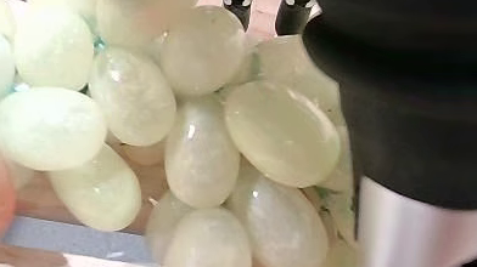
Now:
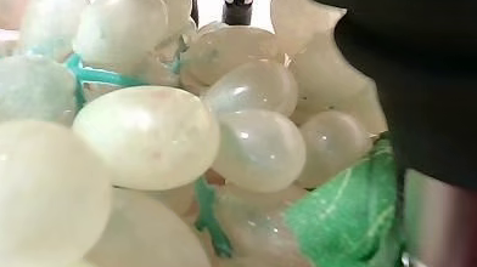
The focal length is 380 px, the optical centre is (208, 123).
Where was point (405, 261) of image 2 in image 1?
on the gripper
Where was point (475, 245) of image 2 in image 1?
on the gripper
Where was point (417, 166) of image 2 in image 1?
on the gripper
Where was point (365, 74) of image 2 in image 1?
on the gripper
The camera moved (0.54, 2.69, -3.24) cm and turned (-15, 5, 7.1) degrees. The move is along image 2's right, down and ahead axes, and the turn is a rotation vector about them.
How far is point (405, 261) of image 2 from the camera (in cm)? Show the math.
Same point in image 1: it moves with the camera, so can't triangulate
Depth by eye: about 7.6 cm
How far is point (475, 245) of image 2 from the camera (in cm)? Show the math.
Same point in image 1: it moves with the camera, so can't triangulate
Depth by eye: about 6.4 cm
